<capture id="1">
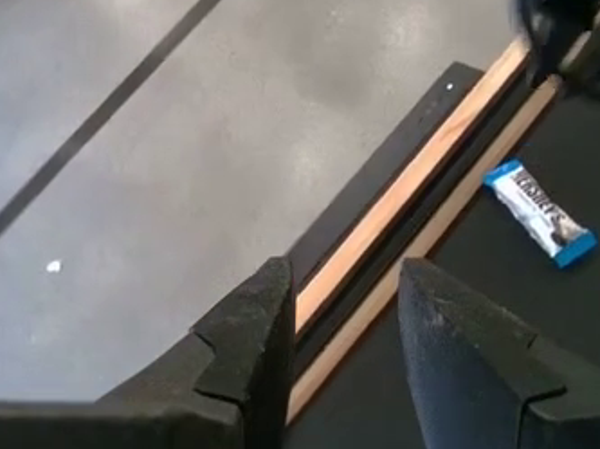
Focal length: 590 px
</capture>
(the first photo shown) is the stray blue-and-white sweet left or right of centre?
right
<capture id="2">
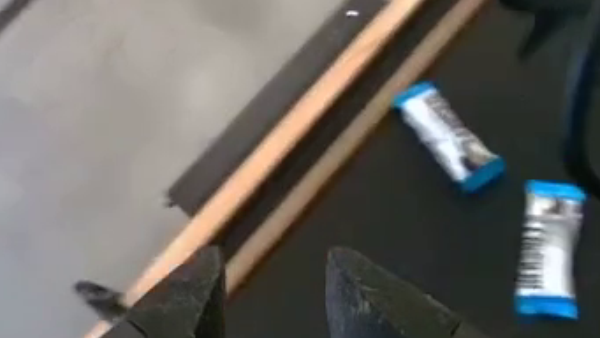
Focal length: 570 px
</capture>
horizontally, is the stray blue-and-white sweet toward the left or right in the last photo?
right
